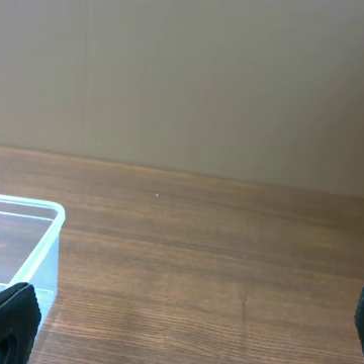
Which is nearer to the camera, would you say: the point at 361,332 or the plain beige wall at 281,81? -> point at 361,332
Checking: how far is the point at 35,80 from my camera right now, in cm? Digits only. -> 58.9
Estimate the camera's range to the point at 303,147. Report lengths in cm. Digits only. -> 60.1
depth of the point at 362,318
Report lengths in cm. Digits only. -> 9.1
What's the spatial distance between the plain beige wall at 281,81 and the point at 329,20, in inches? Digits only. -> 4.6
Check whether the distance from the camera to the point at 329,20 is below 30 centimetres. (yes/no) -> no
